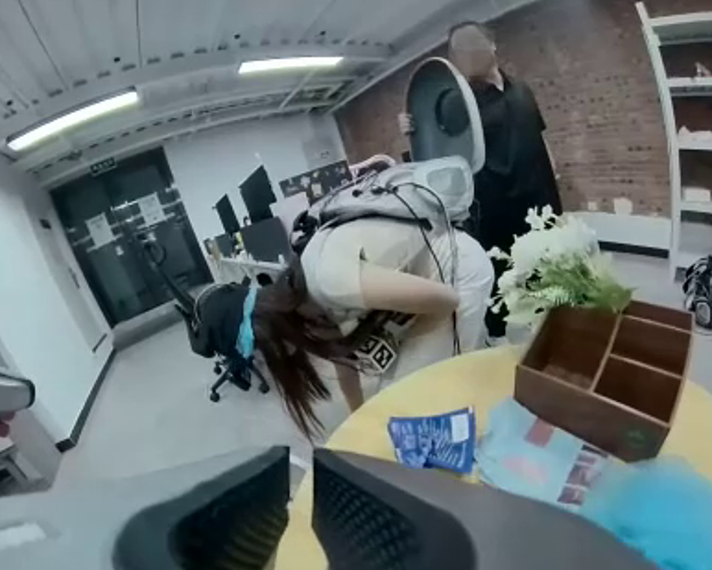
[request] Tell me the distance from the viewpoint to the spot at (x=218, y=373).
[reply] Looks like 1937 mm.
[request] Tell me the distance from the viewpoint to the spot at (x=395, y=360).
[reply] Looks like 736 mm.
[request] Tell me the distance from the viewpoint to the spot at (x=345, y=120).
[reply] Looks like 4720 mm.
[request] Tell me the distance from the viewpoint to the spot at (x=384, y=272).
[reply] Looks like 582 mm.
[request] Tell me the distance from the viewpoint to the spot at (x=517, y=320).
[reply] Looks like 415 mm.
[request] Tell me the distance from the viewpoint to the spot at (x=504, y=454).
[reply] Looks like 284 mm.
